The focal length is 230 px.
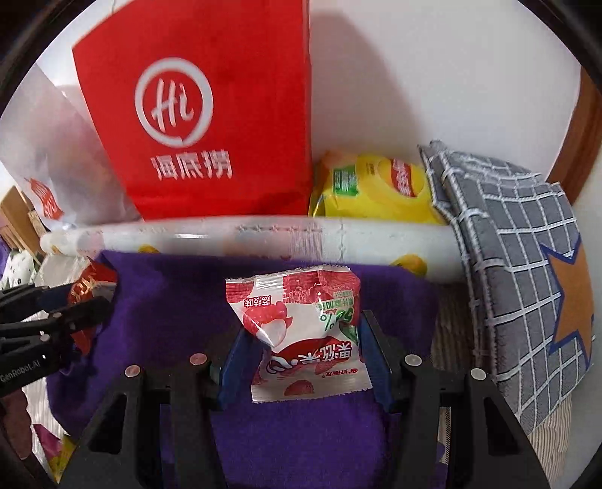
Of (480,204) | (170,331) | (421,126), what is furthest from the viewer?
(421,126)

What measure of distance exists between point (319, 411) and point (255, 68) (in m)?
0.242

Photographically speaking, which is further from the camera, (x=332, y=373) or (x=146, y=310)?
(x=146, y=310)

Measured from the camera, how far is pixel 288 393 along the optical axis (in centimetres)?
10.3

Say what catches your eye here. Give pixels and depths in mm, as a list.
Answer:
- red bag [211, 113]: 144 mm
- yellow pouch [376, 188]: 233 mm
- plain white wall [433, 75]: 182 mm

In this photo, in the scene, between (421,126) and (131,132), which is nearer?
(131,132)

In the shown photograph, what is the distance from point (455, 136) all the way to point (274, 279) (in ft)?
1.021

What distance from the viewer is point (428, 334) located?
157mm

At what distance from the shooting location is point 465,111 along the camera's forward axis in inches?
8.14

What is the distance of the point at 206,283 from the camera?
19.7 cm

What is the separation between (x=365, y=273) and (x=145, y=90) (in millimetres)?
244

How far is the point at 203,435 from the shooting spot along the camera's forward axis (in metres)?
0.042

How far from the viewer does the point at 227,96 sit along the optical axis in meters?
0.133

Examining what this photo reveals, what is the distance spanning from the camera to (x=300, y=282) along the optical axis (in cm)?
10.2

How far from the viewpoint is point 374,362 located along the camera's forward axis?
0.084 meters

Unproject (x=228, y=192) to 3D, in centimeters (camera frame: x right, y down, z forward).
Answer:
(-7.4, -6.0, 20.8)

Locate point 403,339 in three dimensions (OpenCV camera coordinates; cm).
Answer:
(7.1, 6.1, 15.1)
